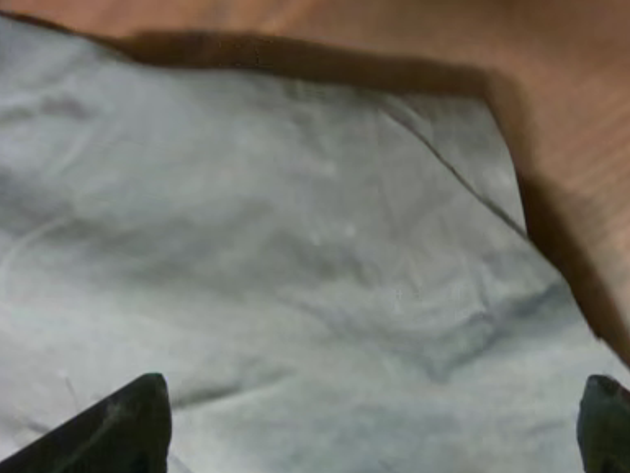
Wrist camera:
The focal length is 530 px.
[INFO] camera distance difference the spot at pixel (x=112, y=64) vs the spot at pixel (x=419, y=226): 3.8 centimeters
[INFO] viewer distance to the spot at pixel (x=522, y=275): 19.4 centimeters
[INFO] the spot at pixel (x=413, y=126) z distance from camera: 19.8 centimeters
[INFO] the spot at pixel (x=560, y=364) distance to camera: 19.6 centimeters
[INFO] depth at the spot at pixel (x=406, y=388): 22.3 centimeters
[INFO] the spot at pixel (x=223, y=54) distance to camera: 22.1 centimeters
[INFO] the spot at pixel (x=112, y=64) distance from the spot at pixel (x=560, y=364): 22.7 centimeters
[INFO] true distance the spot at pixel (x=413, y=126) to the spot at pixel (x=522, y=275): 7.0 centimeters
